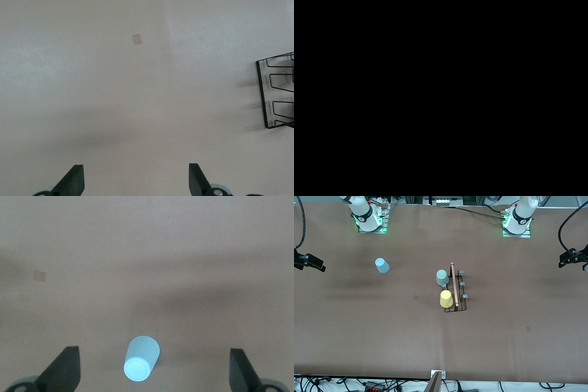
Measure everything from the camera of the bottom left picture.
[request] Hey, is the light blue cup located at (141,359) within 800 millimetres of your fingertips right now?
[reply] Yep.
